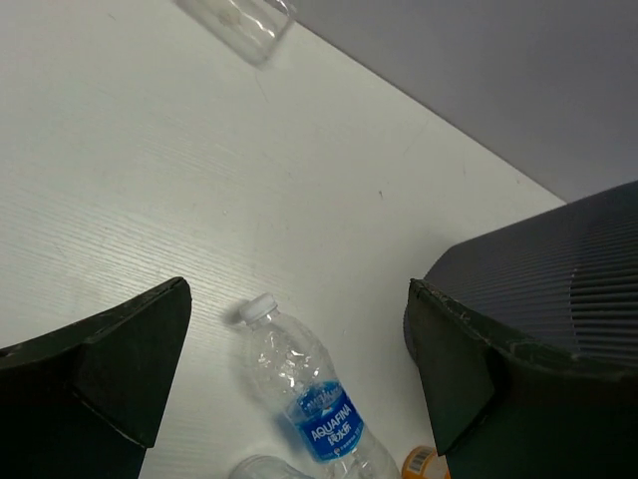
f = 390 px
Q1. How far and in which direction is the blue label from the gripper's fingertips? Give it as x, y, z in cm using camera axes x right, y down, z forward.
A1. (2.4, 13.8, 17.4)

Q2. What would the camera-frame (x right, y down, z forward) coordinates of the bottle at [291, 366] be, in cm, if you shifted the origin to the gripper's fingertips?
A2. (-1.1, 8.7, 18.1)

